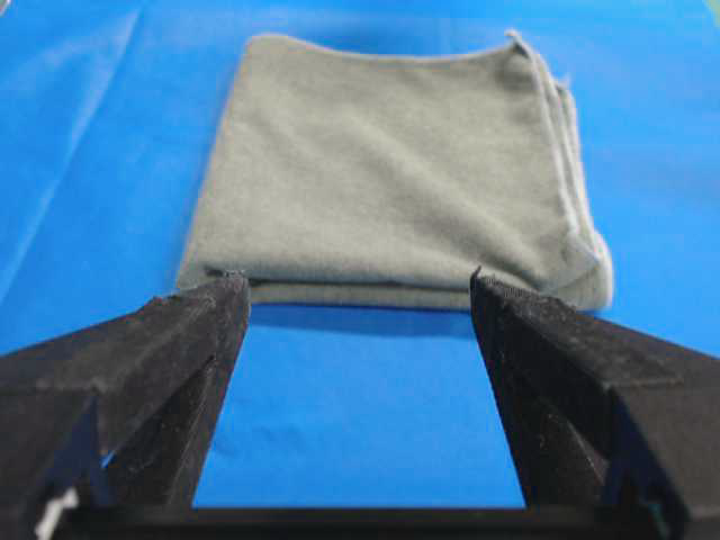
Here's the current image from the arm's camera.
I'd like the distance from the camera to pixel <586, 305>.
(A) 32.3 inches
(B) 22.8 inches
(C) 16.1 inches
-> C
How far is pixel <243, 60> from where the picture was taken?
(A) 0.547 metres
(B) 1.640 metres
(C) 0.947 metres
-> A
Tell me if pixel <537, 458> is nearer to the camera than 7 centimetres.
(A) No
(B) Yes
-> A
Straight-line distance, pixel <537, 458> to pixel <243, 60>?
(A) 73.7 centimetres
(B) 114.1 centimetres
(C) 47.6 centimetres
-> C
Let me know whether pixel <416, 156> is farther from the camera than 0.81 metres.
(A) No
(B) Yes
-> A
